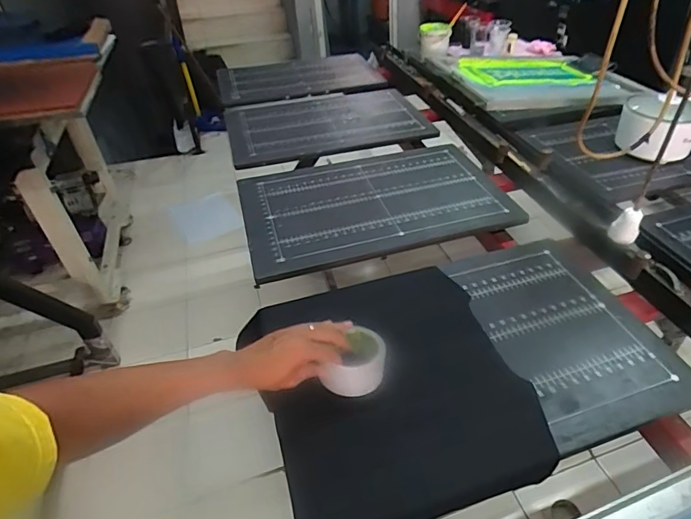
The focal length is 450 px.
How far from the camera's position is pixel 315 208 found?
3.351 feet

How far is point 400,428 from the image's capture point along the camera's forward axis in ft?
2.070

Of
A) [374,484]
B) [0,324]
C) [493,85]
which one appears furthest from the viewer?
[0,324]

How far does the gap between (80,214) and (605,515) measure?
2.188 m

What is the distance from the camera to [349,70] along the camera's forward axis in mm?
1710

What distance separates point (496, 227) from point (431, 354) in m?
0.361

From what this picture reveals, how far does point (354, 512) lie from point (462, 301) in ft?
1.251

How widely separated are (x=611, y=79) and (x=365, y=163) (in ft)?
3.226

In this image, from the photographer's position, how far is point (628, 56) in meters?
1.456

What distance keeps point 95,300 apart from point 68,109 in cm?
76.9

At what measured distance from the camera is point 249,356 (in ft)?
1.908

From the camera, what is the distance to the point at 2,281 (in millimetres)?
1437

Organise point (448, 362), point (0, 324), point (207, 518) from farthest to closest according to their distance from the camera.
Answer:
1. point (0, 324)
2. point (207, 518)
3. point (448, 362)

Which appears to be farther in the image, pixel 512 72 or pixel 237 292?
pixel 237 292

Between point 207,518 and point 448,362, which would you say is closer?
point 448,362

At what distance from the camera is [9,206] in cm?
193.7

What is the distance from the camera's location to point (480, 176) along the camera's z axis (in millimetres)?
1097

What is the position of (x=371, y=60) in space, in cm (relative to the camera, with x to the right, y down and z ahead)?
(11.0, -78.3, 178.0)

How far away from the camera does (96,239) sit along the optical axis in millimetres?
2174

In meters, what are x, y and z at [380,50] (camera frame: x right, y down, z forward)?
(0.140, -0.793, 1.716)

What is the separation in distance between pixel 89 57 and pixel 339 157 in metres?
1.062

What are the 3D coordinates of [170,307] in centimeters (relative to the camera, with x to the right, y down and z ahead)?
(-73.3, 20.3, 200.7)

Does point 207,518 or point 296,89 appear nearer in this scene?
point 207,518
